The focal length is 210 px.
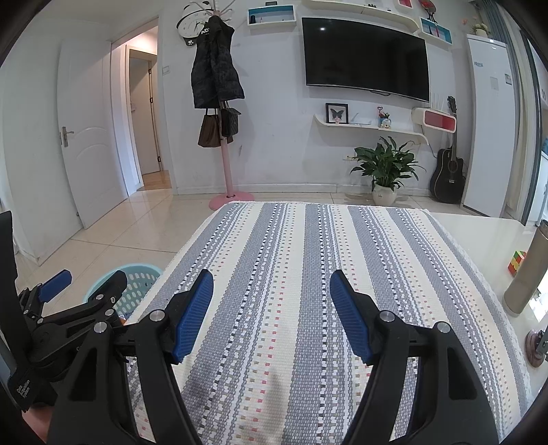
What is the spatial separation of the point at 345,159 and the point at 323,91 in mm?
598

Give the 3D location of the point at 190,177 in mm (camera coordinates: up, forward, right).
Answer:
(438, 1891, -803)

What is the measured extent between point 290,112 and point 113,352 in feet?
5.76

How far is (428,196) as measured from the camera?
1677mm

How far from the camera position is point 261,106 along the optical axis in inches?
60.04

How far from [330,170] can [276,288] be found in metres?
1.56

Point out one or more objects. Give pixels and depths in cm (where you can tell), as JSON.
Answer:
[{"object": "colour cube", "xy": [516, 262]}, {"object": "basket", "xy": [137, 291], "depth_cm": 52.1}, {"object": "striped tablecloth", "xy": [308, 274], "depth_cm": 36.8}, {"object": "metal bottle", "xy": [527, 274]}]

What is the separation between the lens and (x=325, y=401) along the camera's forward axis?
168 millimetres

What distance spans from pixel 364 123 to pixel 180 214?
1670mm

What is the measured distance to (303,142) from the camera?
163.6cm

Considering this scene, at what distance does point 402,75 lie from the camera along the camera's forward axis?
1.16m

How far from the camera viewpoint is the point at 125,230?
1.39 meters

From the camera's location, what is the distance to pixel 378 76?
1.22 m

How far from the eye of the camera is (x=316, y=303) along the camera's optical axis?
1.011 ft

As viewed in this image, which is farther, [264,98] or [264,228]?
[264,98]

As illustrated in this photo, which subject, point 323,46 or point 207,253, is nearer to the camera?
point 207,253

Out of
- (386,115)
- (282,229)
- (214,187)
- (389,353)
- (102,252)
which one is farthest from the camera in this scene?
(214,187)

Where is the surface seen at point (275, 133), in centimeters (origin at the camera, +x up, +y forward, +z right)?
(73.5, 162.5, 1.4)
